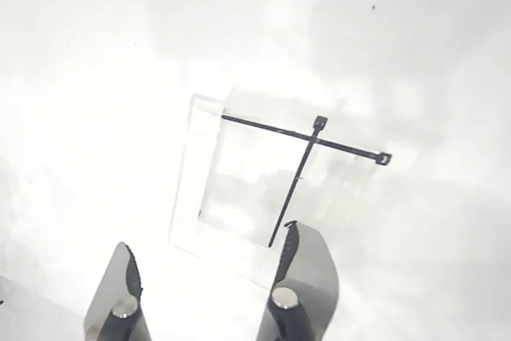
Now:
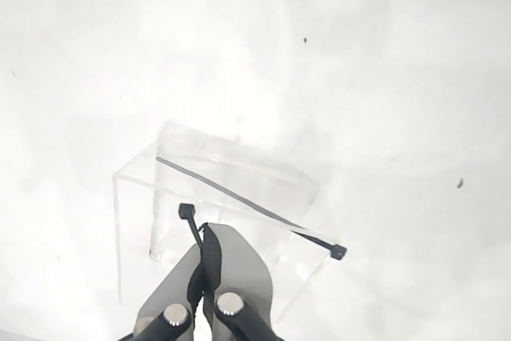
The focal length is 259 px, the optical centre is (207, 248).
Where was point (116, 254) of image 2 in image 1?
[168, 214]
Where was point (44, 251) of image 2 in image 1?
[107, 208]
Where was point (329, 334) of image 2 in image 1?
[364, 328]
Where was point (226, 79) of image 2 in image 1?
[294, 49]
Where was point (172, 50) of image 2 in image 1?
[256, 27]
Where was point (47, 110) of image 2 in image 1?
[149, 76]
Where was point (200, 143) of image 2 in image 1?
[264, 105]
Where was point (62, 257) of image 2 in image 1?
[121, 215]
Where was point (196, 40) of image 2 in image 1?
[276, 19]
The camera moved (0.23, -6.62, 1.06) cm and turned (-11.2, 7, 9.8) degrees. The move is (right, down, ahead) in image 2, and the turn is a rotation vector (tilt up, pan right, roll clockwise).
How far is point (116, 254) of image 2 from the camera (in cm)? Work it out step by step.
Match in image 1: (168, 214)
Lens distortion: small
Without the rotation = (168, 214) rotated by (11.2, -7, -9.8) degrees = (122, 170)
Shift in y = 170 − 254 = -84 px
Pixels from centre = 170 − 248 = -78 px
Depth = (focal length × move down − pixels from centre × move ahead) / shift = (259 × (-6.62) − (-78) × 1.06) / (-84) = (-1714.58 − (-82.68)) / (-84) = -1631.9 / (-84) = 19.4 cm
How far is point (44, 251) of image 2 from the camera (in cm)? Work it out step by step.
Match in image 1: (107, 208)
Lens distortion: small
Without the rotation = (107, 208) rotated by (11.2, -7, -9.8) degrees = (52, 173)
Shift in y = 173 − 251 = -78 px
Pixels from centre = 173 − 248 = -75 px
Depth = (focal length × move down − pixels from centre × move ahead) / shift = (259 × (-6.62) − (-75) × 1.06) / (-78) = (-1714.58 − (-79.5)) / (-78) = -1635.08 / (-78) = 21.0 cm
